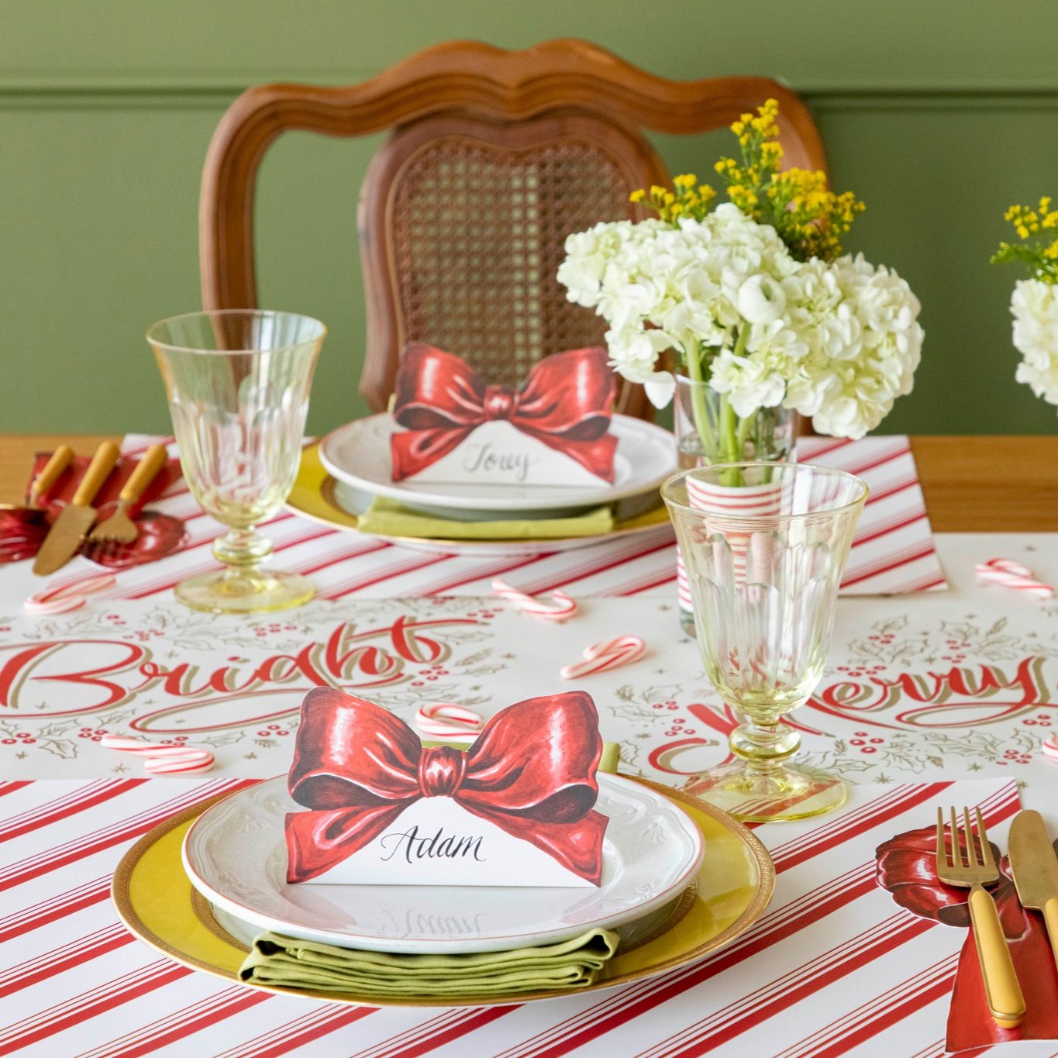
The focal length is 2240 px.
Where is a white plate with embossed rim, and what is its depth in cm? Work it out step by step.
Pixel: (437, 914)
Endpoints: (191, 880), (695, 872)
Size in the image = √((695 - 191)² + (880 - 872)²) = 504 px
Physical size ≈ 23.2 cm
Distance from the camera = focal length · physical size / size in the image = 2240 · 23.2 / 504 = 103.1 cm
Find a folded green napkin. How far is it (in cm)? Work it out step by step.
Pixel: (432, 970)
Endpoints: (242, 980), (617, 942)
Size in the image = √((617 - 242)² + (980 - 942)²) = 377 px
Physical size ≈ 16.2 cm
Distance from the camera = focal length · physical size / size in the image = 2240 · 16.2 / 377 = 96.3 cm
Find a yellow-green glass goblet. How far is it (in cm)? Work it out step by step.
Pixel: (766, 615)
Endpoints: (763, 466), (766, 818)
Size in the image = √((766 - 763)² + (818 - 466)²) = 352 px
Physical size ≈ 18.4 cm
Distance from the camera = focal length · physical size / size in the image = 2240 · 18.4 / 352 = 117.1 cm
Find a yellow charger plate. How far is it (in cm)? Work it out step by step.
Pixel: (677, 942)
Endpoints: (122, 911), (767, 901)
Size in the image = √((767 - 122)² + (911 - 901)²) = 645 px
Physical size ≈ 29.5 cm
Distance from the camera = focal length · physical size / size in the image = 2240 · 29.5 / 645 = 102.4 cm
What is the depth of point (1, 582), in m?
1.533
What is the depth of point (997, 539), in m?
1.608
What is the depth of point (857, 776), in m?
1.213
